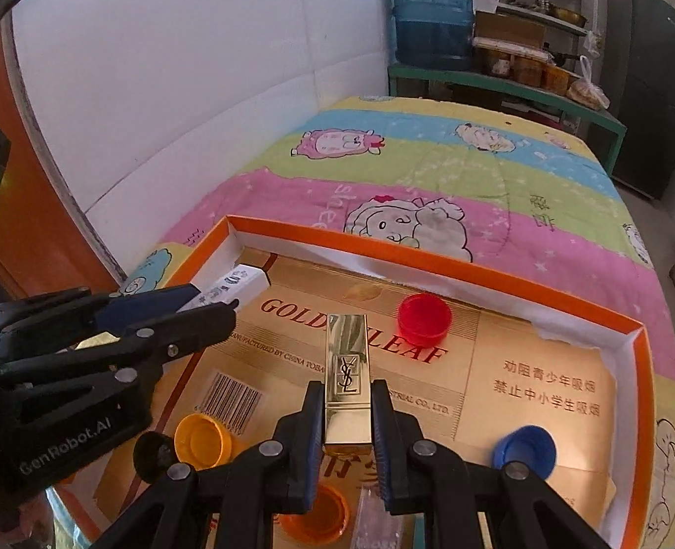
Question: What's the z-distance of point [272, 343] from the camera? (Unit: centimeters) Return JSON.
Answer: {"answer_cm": 16.9}

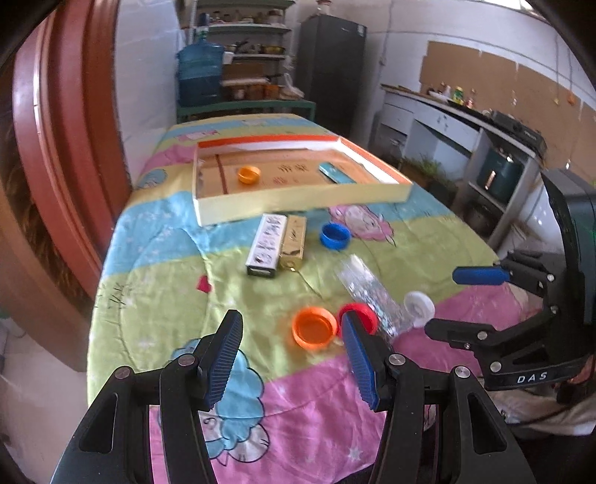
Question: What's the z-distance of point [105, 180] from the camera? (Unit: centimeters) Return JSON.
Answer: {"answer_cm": 21.5}

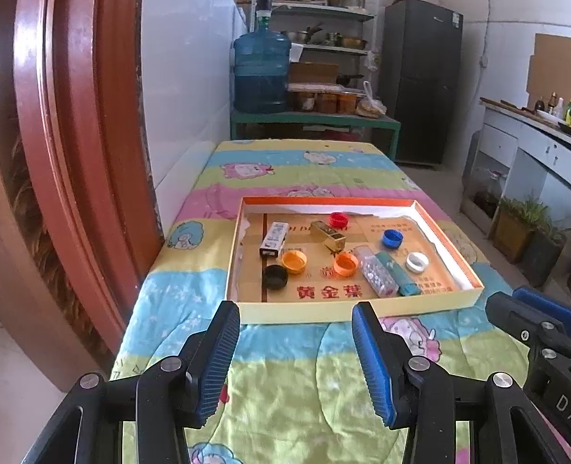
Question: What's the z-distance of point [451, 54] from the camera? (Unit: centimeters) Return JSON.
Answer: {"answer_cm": 178.0}

